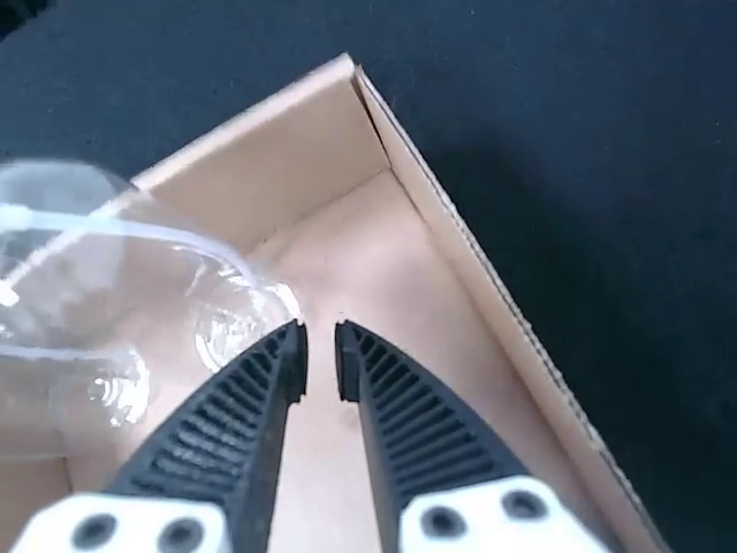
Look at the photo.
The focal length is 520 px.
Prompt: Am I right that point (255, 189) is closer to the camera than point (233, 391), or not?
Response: no

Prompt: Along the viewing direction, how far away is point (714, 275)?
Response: approximately 138mm

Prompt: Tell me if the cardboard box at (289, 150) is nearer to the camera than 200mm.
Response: yes

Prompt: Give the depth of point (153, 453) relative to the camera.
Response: approximately 87mm

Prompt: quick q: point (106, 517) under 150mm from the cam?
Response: yes

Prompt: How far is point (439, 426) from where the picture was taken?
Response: approximately 93mm

